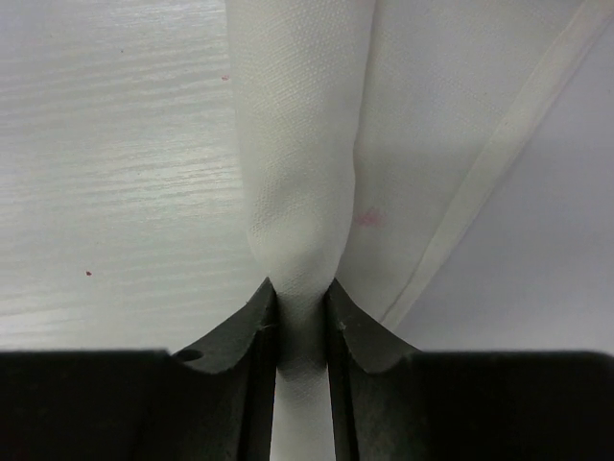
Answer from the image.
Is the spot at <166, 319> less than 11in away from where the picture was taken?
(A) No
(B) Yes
(B) Yes
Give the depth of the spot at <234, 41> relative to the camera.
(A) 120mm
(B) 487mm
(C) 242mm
(A) 120mm
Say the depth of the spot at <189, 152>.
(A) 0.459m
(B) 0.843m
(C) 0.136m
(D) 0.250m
(C) 0.136m
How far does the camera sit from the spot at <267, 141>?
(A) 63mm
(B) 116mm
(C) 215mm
(B) 116mm
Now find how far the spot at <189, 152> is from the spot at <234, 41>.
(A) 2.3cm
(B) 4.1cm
(B) 4.1cm
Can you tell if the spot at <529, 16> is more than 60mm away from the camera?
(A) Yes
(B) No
(A) Yes
